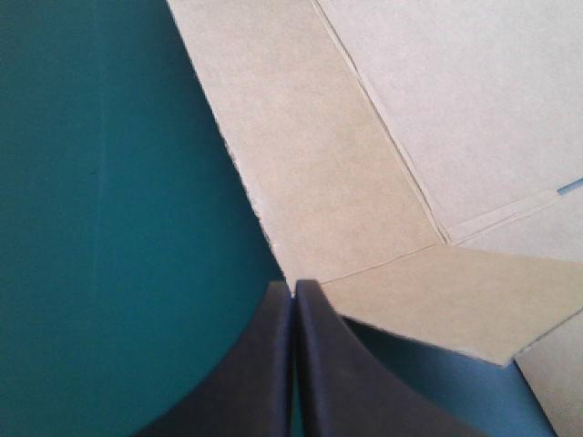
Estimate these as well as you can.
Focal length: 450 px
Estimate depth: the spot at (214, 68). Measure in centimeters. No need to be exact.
24
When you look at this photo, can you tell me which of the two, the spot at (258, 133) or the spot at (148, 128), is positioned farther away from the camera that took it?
spot at (148, 128)
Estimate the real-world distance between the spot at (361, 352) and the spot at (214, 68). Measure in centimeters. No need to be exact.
19
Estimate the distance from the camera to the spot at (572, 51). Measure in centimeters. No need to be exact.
24
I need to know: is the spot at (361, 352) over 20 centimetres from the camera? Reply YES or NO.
NO
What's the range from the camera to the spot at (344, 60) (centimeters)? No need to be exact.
27
